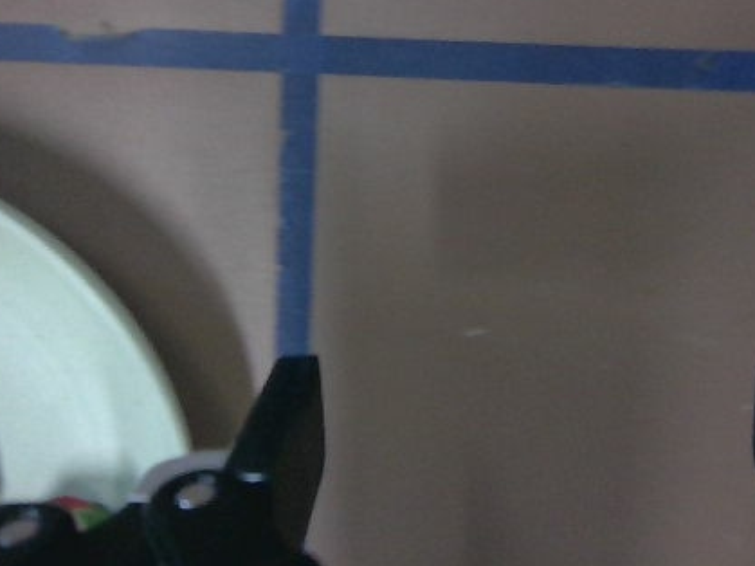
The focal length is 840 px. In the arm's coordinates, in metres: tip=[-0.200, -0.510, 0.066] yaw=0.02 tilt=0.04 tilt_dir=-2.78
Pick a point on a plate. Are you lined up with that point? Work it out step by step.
Plate: pixel (24, 374)
Spot straight below the gripper: (535, 283)
Error right in the image ≈ -0.139 m
Error up in the image ≈ -0.024 m
Image right, in the arm's axes = (cos(yaw), sin(yaw)) = (cos(0.02), sin(0.02)) = (1.000, 0.020)
Image up, in the arm's axes = (-sin(yaw), cos(yaw)) = (-0.020, 1.000)
Move = error right · image right + error up · image up = -0.139 · (1.000, 0.020) + (-0.024) · (-0.020, 1.000) = (-0.139, -0.027) m
Target = tip + move = (-0.200, -0.510) + (-0.139, -0.027) = (-0.339, -0.537) m
Length of the move = √((-0.139)² + (-0.027)²) = 0.142 m
Lined up (within 0.02 m)? 0.142 ≥ 0.02, so no
